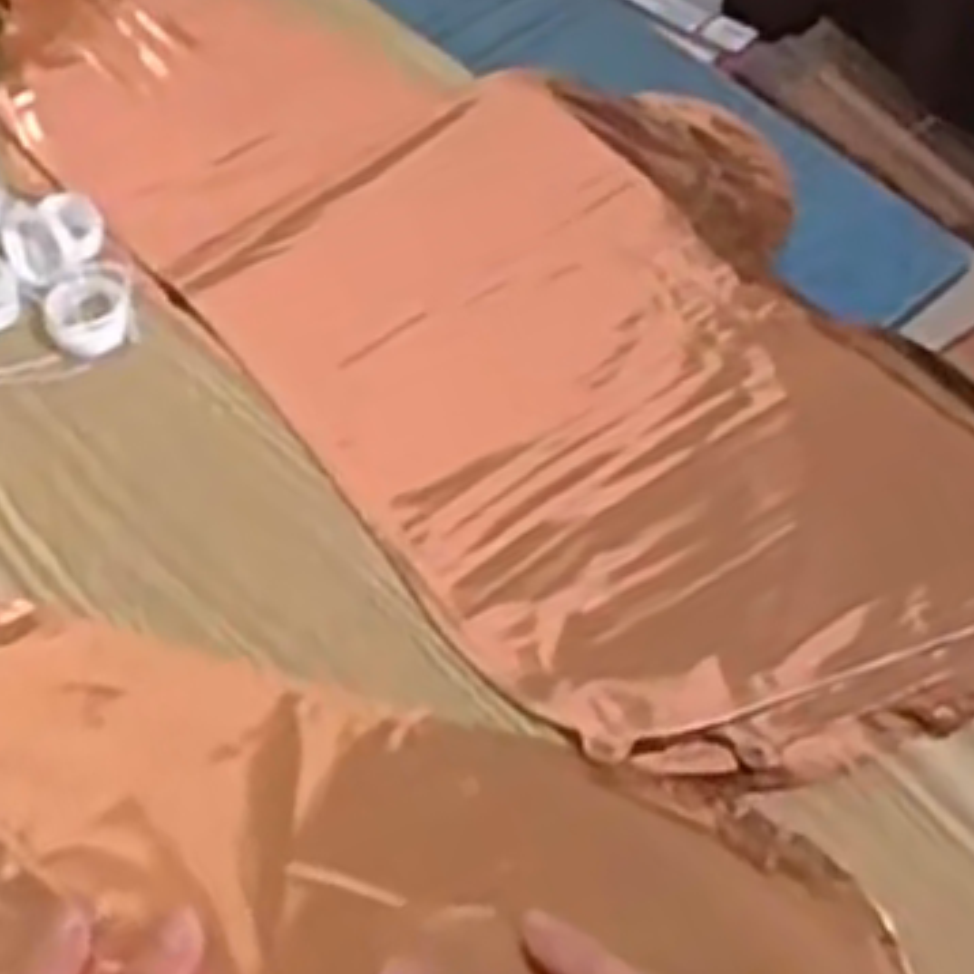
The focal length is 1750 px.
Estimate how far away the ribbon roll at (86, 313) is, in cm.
53.2
